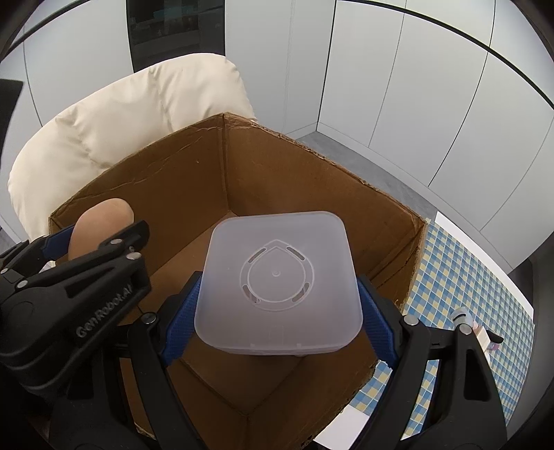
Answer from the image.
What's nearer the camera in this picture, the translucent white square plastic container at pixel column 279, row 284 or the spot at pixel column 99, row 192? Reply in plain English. Of the translucent white square plastic container at pixel column 279, row 284 and the spot at pixel column 99, row 192, the lower depth value goes to the translucent white square plastic container at pixel column 279, row 284.
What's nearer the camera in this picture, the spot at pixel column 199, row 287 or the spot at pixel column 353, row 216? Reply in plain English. Of the spot at pixel column 199, row 287 and the spot at pixel column 353, row 216, the lower depth value goes to the spot at pixel column 199, row 287.
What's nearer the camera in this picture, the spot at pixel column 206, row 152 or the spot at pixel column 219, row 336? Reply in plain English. Of the spot at pixel column 206, row 152 and the spot at pixel column 219, row 336, the lower depth value goes to the spot at pixel column 219, row 336.
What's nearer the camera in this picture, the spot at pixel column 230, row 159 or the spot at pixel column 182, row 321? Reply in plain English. Of the spot at pixel column 230, row 159 and the spot at pixel column 182, row 321, the lower depth value goes to the spot at pixel column 182, row 321.
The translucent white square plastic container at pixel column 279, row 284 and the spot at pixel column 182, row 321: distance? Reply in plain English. The translucent white square plastic container at pixel column 279, row 284 and the spot at pixel column 182, row 321 are 5.0 centimeters apart.
